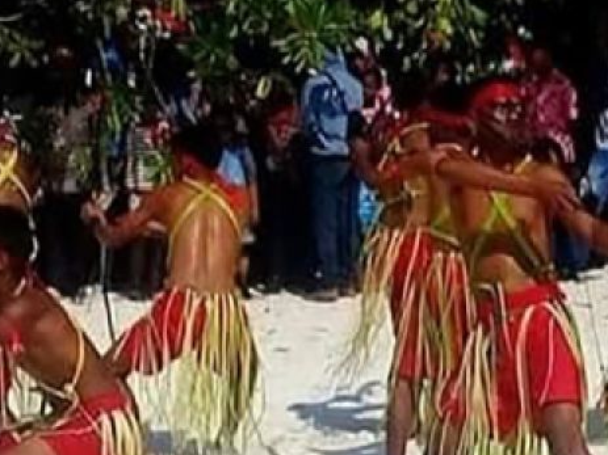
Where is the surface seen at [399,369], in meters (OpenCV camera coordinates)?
(0.25, 0.37, 7.39)

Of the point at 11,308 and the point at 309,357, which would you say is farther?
the point at 309,357

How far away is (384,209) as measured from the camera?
25.9 ft

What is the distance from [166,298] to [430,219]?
28.7 inches

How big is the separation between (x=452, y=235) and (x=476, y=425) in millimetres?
1073

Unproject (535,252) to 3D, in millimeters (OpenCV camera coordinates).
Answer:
(523, 57, 6476)

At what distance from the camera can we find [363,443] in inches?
314

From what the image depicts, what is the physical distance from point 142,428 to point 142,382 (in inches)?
54.7

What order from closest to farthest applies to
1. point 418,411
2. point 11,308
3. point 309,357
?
point 11,308, point 418,411, point 309,357

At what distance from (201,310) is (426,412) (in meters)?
0.78

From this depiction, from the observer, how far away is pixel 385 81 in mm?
10790

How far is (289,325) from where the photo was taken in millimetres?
9839

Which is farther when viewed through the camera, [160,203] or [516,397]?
[160,203]

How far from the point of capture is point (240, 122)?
34.5ft

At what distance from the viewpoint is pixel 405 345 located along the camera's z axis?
292 inches

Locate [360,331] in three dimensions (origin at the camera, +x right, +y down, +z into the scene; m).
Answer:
(0.16, 0.29, 7.98)

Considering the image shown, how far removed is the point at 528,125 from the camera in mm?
6554

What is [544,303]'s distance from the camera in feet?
21.0

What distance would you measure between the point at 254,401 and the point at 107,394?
1.63 meters

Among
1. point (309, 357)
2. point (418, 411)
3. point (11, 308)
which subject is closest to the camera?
point (11, 308)

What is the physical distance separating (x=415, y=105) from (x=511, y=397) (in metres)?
2.85

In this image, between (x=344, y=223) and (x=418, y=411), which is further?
(x=344, y=223)

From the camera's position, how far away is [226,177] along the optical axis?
10086 mm
